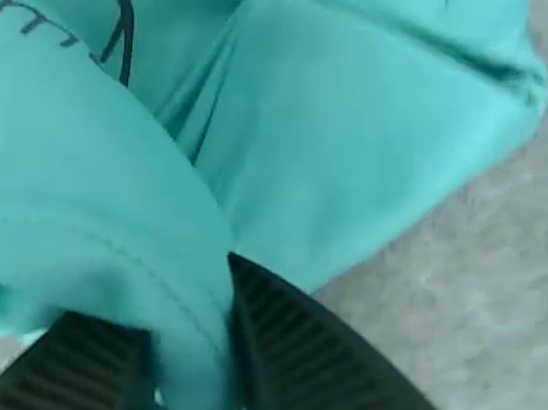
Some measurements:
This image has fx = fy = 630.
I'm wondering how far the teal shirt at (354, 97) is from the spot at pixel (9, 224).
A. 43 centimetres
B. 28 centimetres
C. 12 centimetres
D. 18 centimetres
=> C
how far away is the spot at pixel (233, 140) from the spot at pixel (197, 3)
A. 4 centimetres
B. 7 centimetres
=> A
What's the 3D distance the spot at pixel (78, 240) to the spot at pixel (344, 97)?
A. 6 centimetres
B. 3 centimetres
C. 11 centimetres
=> C
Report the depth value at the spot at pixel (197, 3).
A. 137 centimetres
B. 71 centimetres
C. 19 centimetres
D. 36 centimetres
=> C
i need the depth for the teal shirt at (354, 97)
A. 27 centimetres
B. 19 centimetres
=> B
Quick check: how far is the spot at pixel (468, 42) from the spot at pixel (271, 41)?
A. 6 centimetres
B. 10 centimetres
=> A
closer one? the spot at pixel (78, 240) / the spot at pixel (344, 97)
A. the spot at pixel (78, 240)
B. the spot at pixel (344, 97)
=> A
